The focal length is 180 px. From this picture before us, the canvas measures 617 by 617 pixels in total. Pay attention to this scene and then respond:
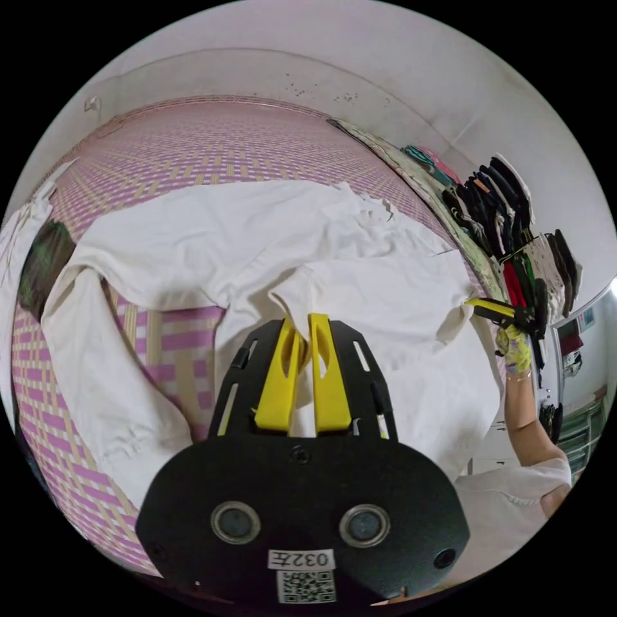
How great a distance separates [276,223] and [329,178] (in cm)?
26.7

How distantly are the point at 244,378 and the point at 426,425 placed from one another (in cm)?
24.6

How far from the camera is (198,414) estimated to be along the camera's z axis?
0.120 metres

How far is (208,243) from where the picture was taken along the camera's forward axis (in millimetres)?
180

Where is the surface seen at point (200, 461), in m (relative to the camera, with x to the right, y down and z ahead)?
(-0.035, 0.047, 0.040)

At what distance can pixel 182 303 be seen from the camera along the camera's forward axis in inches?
5.86

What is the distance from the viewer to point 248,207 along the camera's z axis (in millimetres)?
225

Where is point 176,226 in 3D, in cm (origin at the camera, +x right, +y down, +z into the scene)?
(-16.5, -10.9, 17.2)

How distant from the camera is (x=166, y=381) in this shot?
0.391 feet

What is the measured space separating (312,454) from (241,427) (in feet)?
0.094

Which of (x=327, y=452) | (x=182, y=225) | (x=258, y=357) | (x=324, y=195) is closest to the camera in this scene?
(x=327, y=452)

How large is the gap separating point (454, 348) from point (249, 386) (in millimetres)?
363

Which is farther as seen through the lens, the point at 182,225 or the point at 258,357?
the point at 182,225

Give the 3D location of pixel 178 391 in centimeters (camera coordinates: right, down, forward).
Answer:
(-11.0, 6.4, 12.1)

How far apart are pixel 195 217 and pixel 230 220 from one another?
0.048m

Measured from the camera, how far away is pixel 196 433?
11.2cm

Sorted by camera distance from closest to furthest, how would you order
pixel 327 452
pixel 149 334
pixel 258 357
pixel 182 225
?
pixel 327 452
pixel 258 357
pixel 149 334
pixel 182 225

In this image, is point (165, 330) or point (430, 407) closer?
point (165, 330)

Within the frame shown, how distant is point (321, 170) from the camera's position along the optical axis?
1.238ft

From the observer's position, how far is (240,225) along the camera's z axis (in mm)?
208

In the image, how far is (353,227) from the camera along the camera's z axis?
11.45 inches

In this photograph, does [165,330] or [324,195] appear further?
[324,195]

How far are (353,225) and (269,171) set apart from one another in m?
0.205
